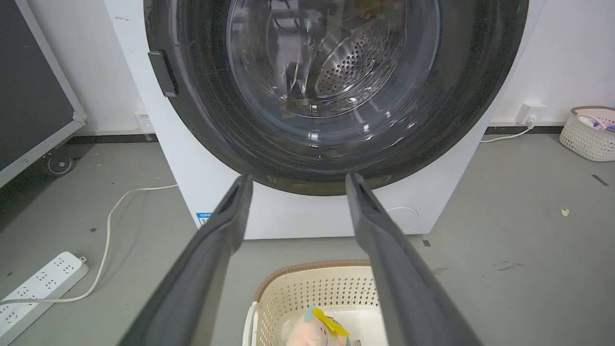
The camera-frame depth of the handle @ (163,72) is 306 millimeters.
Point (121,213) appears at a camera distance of 742 millimeters.
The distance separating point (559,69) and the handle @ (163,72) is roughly 1362 millimeters.
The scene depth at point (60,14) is 731 millimeters.
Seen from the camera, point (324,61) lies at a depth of 388 millimeters.
